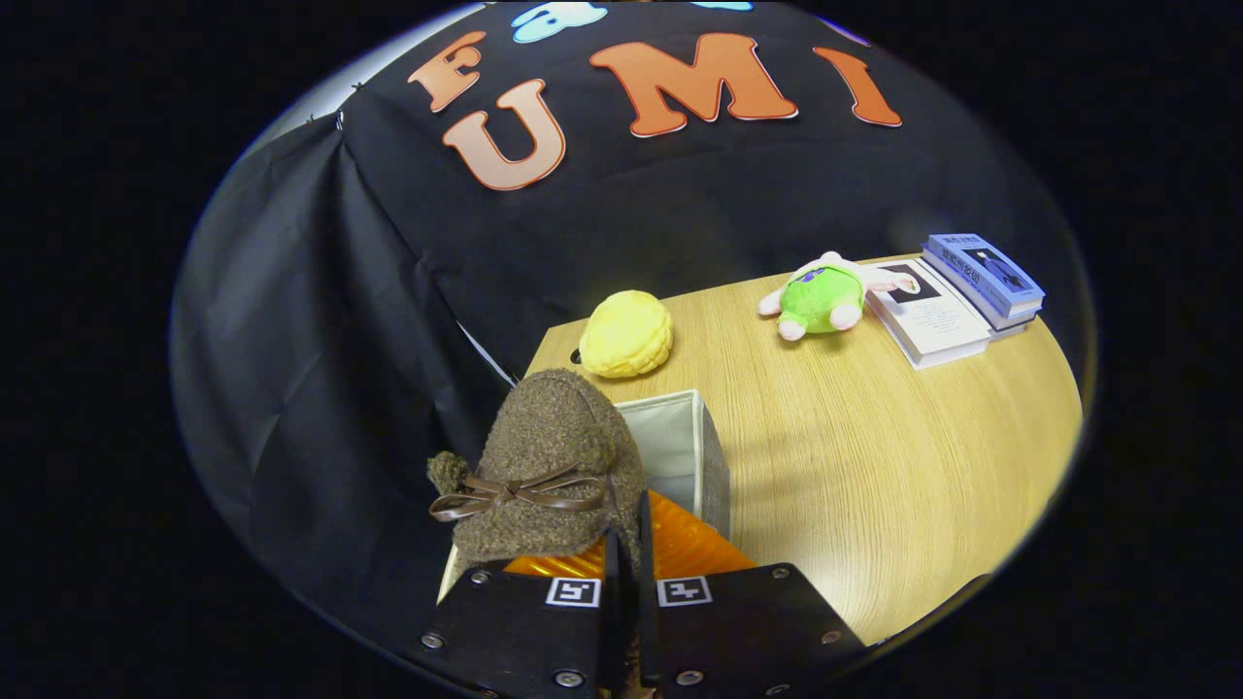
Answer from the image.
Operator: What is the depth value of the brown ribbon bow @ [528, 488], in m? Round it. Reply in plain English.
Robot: The camera is separated from the brown ribbon bow @ [528, 488] by 0.12 meters.
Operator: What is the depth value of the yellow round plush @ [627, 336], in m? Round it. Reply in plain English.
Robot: The camera is separated from the yellow round plush @ [627, 336] by 0.47 meters.
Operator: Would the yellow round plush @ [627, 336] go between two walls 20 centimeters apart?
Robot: Yes.
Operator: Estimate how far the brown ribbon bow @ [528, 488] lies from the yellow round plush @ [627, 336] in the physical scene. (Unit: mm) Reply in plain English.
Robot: As the crow flies, the yellow round plush @ [627, 336] to the brown ribbon bow @ [528, 488] is 373 millimeters.
